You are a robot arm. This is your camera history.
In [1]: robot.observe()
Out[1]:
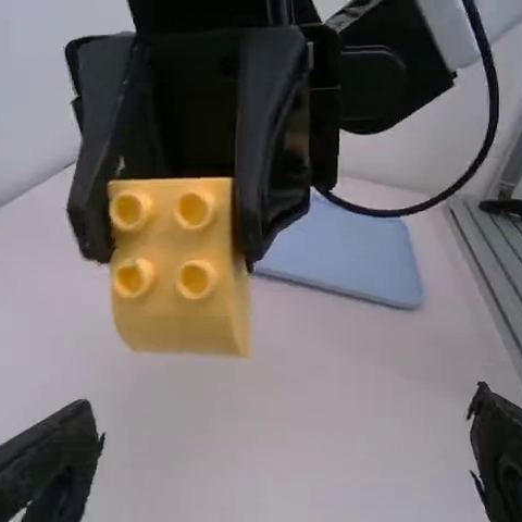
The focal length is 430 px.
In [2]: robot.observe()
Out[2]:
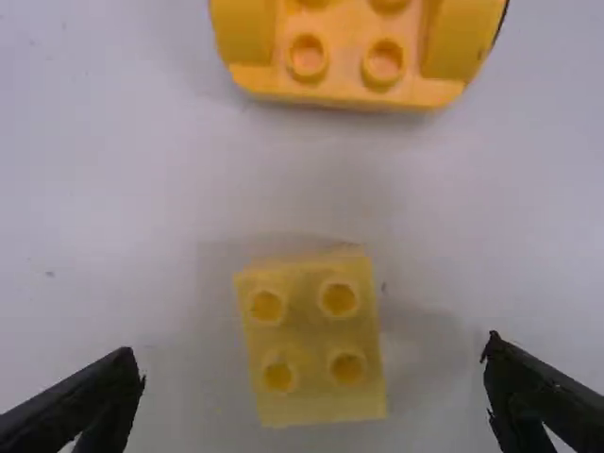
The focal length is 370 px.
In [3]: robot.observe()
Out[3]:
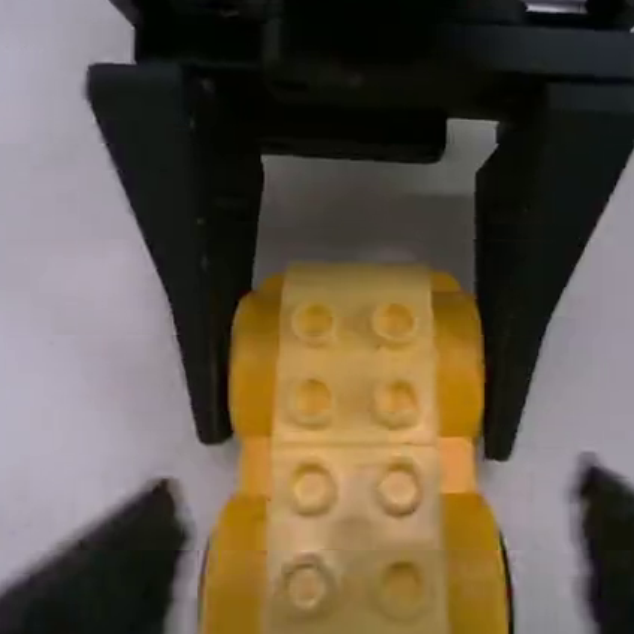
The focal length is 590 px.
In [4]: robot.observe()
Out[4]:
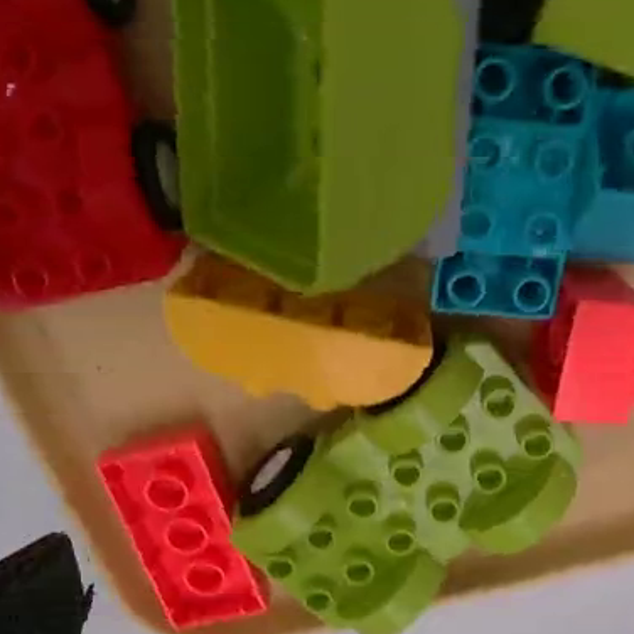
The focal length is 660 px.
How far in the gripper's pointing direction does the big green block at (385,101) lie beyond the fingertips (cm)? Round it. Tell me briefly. Roughly 5 centimeters ahead of the tips.
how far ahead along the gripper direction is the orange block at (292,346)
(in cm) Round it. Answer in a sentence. I'd say 7 centimeters.
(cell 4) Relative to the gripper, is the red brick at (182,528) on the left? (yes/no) yes
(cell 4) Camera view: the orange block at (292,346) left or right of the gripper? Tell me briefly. Hmm, left.
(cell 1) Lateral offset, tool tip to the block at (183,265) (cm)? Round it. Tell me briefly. Around 2 centimeters to the left.
